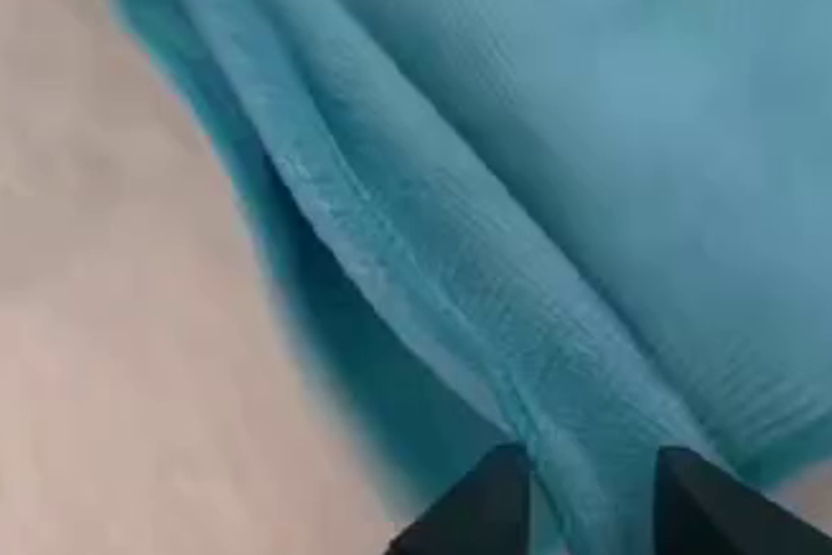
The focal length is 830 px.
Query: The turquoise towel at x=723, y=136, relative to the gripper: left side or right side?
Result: right
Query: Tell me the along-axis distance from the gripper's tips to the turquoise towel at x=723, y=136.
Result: 4.7cm
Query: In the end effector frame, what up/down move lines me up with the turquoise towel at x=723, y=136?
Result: 3.8cm up
